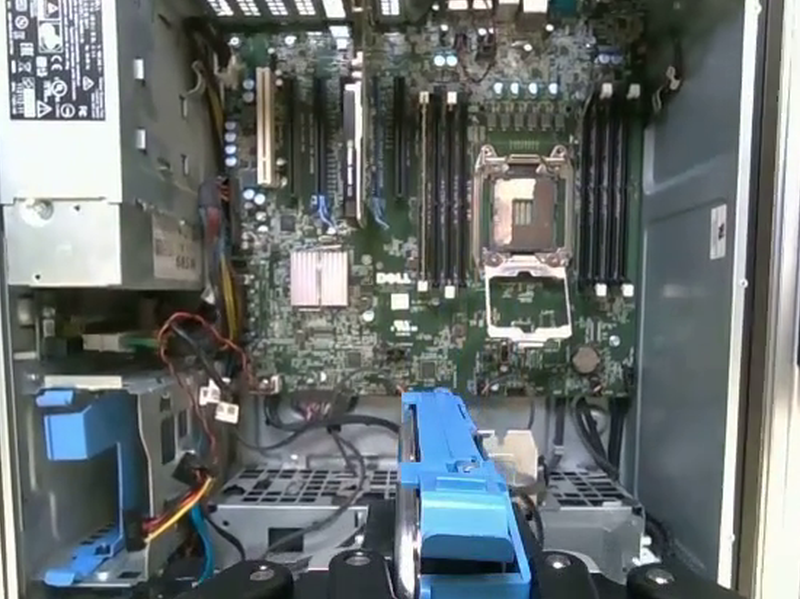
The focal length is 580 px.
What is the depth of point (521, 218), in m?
0.440
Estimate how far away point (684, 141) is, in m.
0.380
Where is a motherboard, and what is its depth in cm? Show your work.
Pixel: (435, 172)
Opposite edges: (236, 192), (639, 200)
Apparent size = sqrt((639 - 236)**2 + (200 - 192)**2) = 403 px
Actual size ~ 30.8 cm
Distance from the camera = focal length * actual size / apparent size = 580 * 30.8 / 403 = 44.3 cm
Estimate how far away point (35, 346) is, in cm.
32.9
